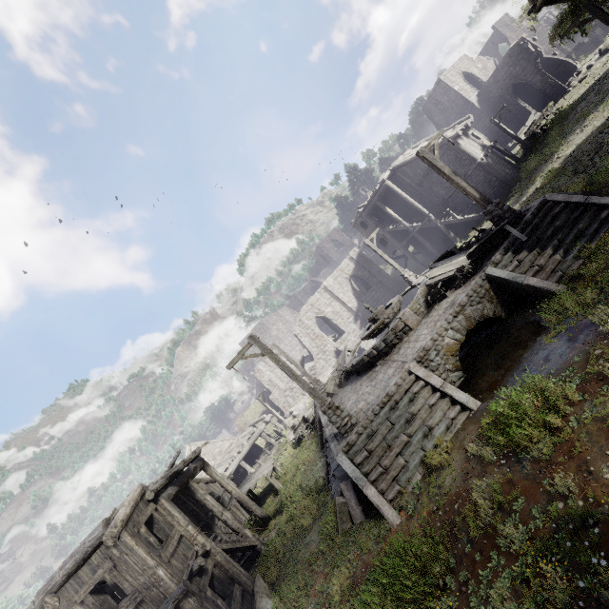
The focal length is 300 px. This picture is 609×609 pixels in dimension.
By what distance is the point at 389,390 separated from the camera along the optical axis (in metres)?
9.91

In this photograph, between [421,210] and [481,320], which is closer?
[481,320]

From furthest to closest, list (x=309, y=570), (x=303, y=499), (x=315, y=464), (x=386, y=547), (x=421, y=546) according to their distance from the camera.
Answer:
(x=315, y=464), (x=303, y=499), (x=309, y=570), (x=386, y=547), (x=421, y=546)

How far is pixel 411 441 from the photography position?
8844mm

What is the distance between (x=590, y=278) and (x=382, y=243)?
26.1 meters

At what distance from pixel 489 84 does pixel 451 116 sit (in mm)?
4493

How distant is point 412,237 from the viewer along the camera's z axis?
1293 inches

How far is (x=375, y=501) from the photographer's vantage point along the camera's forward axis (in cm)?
824

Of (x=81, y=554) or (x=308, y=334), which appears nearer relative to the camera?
(x=81, y=554)

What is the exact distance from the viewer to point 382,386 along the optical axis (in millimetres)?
11109

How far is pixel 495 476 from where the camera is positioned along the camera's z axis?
619cm

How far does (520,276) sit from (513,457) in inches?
238

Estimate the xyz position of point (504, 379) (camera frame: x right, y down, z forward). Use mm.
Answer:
(5396, 2012, 8203)

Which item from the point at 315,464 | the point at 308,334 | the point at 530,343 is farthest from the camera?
the point at 308,334

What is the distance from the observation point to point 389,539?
24.9ft

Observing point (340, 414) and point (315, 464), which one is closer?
point (340, 414)

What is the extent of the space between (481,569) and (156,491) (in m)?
10.5

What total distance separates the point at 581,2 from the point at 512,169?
10.9 meters

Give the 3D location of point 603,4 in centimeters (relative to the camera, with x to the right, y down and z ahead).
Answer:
(1912, -1918, 1945)

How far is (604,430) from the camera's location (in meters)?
5.04

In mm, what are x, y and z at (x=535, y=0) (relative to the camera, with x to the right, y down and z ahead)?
(9313, -12270, 12289)

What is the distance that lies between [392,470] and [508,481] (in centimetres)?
332

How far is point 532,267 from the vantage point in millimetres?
9945
